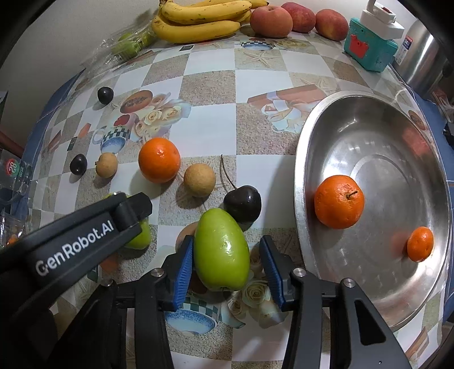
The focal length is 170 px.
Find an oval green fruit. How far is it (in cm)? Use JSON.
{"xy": [222, 250], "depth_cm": 9.8}
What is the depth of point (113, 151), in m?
0.17
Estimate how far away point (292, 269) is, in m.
0.08
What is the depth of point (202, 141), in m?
0.15
